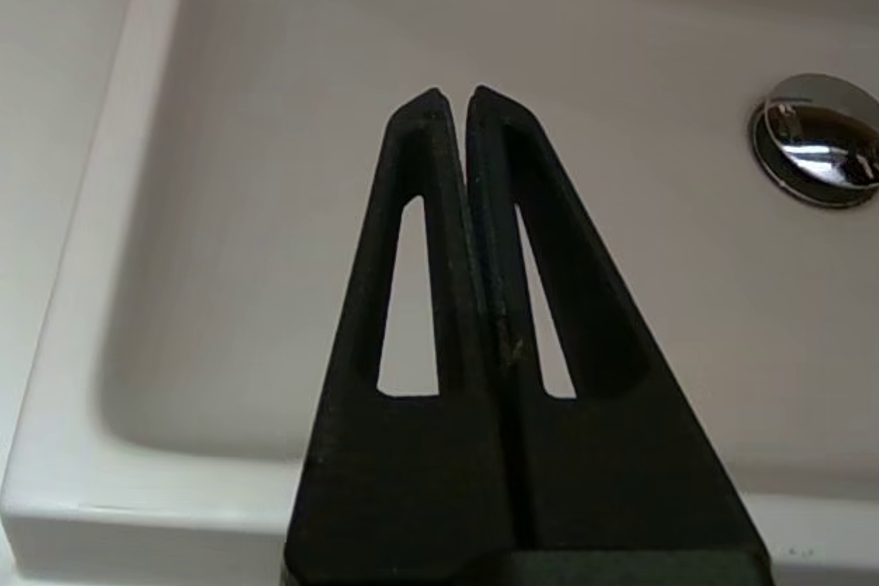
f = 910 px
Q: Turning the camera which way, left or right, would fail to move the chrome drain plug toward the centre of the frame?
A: left
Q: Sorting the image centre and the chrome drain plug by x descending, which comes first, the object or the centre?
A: the object
